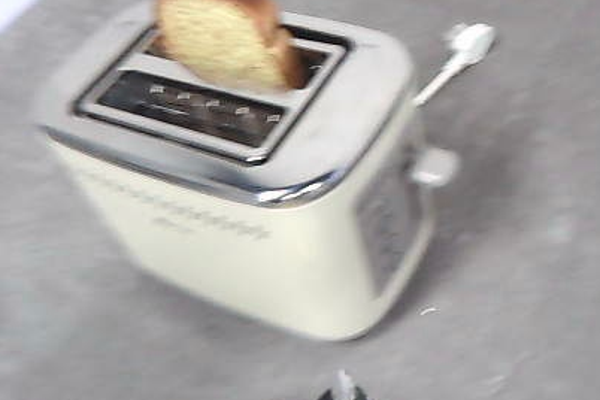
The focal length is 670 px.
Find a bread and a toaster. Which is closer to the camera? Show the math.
Bread: at (218, 24), depth ≈ 44.5 cm
Toaster: at (281, 205), depth ≈ 38.1 cm
Comparison: 38.1 < 44.5
Closer to the camera: toaster
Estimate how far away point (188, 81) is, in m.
0.460
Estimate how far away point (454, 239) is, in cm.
55.9
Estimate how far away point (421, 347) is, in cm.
50.8
